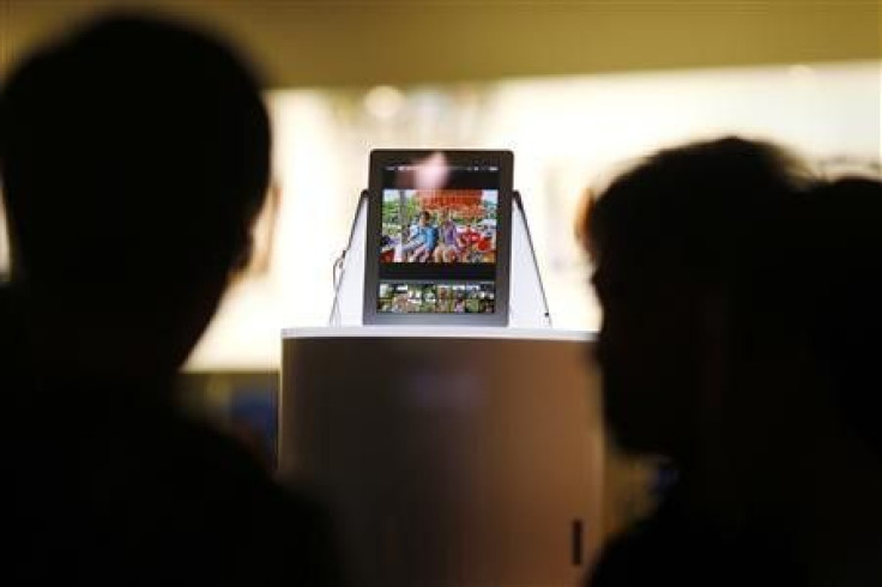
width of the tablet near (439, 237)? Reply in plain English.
Roughly 0.18 m.

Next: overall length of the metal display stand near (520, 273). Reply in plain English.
It's about 0.26 m long.

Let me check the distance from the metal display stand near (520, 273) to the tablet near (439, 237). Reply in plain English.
Looks like 0.11 m.

